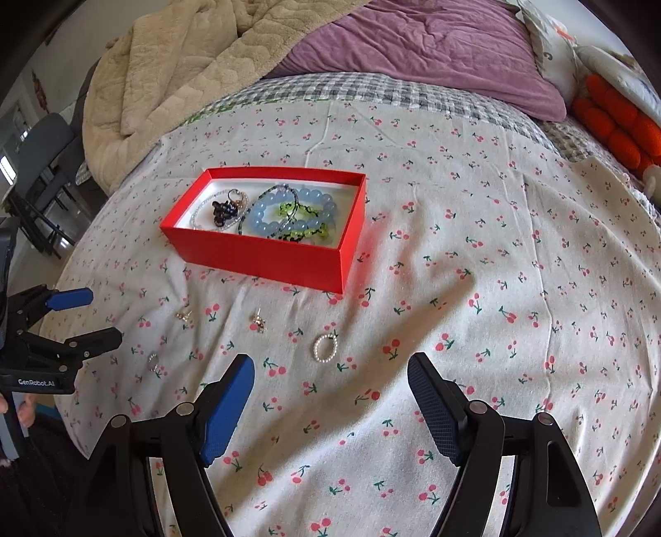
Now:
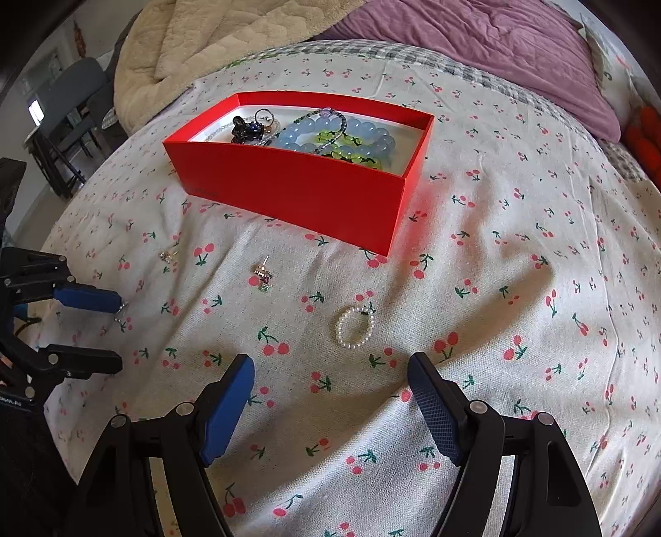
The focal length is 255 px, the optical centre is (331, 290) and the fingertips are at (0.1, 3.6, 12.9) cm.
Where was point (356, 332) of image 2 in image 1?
[327, 351]
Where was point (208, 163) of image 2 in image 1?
[200, 243]
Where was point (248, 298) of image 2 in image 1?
[251, 339]
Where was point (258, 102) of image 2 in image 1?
[226, 176]
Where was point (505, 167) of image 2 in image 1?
[437, 192]
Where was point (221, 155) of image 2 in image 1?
[210, 239]
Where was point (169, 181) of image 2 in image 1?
[167, 251]
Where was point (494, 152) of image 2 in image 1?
[428, 179]
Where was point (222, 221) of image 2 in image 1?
[220, 285]
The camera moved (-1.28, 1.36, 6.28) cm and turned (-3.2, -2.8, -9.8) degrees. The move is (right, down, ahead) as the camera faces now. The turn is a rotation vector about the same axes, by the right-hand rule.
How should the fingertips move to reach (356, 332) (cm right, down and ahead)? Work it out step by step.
Match in image 1: (327, 351)
Lens distortion: small
With the camera's turn undone = (327, 351) rotated by (3.2, 2.8, 9.8) degrees = (330, 336)
Shift in x = 330 - 356 = -26 px
Pixels from centre = 330 - 331 = -1 px
Depth = (focal length * move right - pixels from centre * move ahead) / shift = (255 * (-1.28) - (-1) * 6.28) / (-26) = (-326.4 - (-6.28)) / (-26) = -320.12 / (-26) = 12.3 cm
Right of the camera = (x - centre x) * depth / focal length = (356 - 331) * 12.3 / 255 = 1.2 cm
Down from the camera = (y - centre y) * depth / focal length = (332 - 290) * 12.3 / 255 = 2.0 cm
Offset = (right, down, depth) - fingertips = (1.2, 2.0, 12.3) - (0.1, 3.6, 12.9) = (1.1, -1.6, -0.6) cm
Is that point where the fingertips would close? maybe
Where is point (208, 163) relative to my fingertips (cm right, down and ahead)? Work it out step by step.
Match in image 1: (200, 243)
Lens distortion: too large to triangulate
Depth ≈ 13.9 cm
Right of the camera ≈ -8.2 cm
Down from the camera ≈ -8.4 cm
Offset = (right, down, depth) - fingertips = (-8.2, -8.4, 13.9) - (0.1, 3.6, 12.9) = (-8.3, -12.0, 1.0) cm
Is that point where the fingertips would close? no
